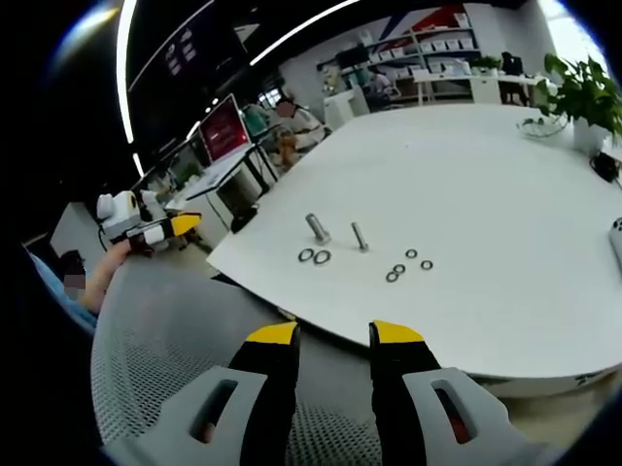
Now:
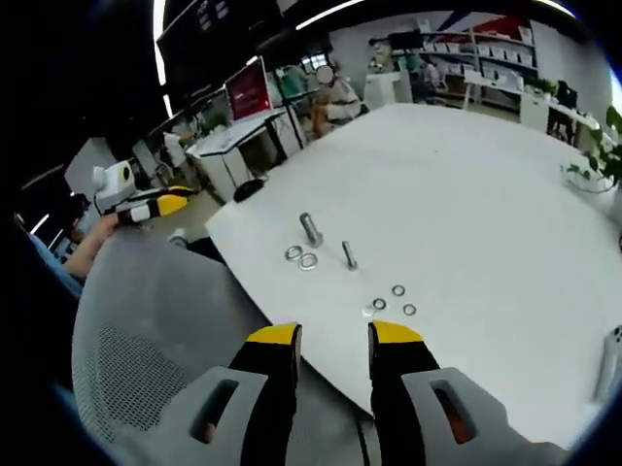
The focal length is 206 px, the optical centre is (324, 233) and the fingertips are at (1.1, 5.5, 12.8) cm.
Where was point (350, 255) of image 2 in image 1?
[360, 238]
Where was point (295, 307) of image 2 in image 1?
[318, 297]
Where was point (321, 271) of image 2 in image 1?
[335, 262]
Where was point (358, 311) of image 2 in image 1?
[379, 282]
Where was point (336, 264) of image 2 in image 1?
[348, 252]
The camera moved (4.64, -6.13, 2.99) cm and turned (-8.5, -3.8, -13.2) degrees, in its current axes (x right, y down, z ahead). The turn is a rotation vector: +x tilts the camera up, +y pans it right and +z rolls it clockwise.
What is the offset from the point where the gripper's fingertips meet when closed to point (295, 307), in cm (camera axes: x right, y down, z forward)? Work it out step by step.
In image 1: (318, 297)
Lens distortion: small
With the camera's turn undone = (318, 297) rotated by (8.5, 3.8, 13.2) degrees = (321, 264)
Shift in y = 264 - 307 = -43 px
Pixels from centre = 264 - 233 = 31 px
Depth = (focal length * move down - pixels from centre * move ahead) / shift = (206 * (-6.13) - 31 * 2.99) / (-43) = (-1262.78 - 92.69) / (-43) = -1355.47 / (-43) = 31.5 cm
Right of the camera: about -4.6 cm
Down from the camera: about 11.9 cm
From the fingertips = (right, down, depth) - fingertips = (-4.6, 11.9, 31.5) - (1.1, 5.5, 12.8) = (-5.7, 6.4, 18.7) cm
Is that point where the fingertips would close? no
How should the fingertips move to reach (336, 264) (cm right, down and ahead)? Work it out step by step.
In image 1: (348, 252)
Lens distortion: small
With the camera's turn undone = (348, 252) rotated by (8.5, 3.8, 13.2) degrees = (360, 228)
Shift in y = 228 - 264 = -36 px
Pixels from centre = 228 - 233 = -5 px
Depth = (focal length * move down - pixels from centre * move ahead) / shift = (206 * (-6.13) - (-5) * 2.99) / (-36) = (-1262.78 - (-14.95)) / (-36) = -1247.83 / (-36) = 34.7 cm
Right of the camera = (x - centre x) * depth / focal length = (336 - 324) * 34.7 / 206 = 2.0 cm
Down from the camera = (y - centre y) * depth / focal length = (264 - 233) * 34.7 / 206 = 5.2 cm
From the fingertips = (right, down, depth) - fingertips = (2.0, 5.2, 34.7) - (1.1, 5.5, 12.8) = (0.9, -0.3, 21.9) cm
Is that point where the fingertips would close? no
